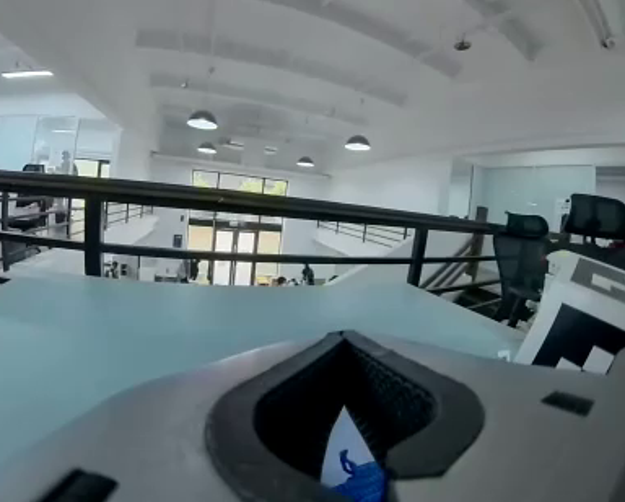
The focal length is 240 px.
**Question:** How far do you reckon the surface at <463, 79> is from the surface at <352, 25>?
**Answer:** About 2.54 m apart.

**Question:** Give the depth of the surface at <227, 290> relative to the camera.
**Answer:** I'd say 0.65 m.

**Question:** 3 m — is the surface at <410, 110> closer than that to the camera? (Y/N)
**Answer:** N

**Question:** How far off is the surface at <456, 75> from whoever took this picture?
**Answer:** Somewhere near 3.65 m.

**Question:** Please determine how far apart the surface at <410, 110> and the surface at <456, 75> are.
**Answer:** Approximately 1.34 m.

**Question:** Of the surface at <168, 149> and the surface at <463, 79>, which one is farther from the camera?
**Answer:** Looks like the surface at <168, 149>.

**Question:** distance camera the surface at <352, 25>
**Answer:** Around 2.68 m.

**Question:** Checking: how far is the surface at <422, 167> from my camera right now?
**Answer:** The camera is 4.92 m from the surface at <422, 167>.

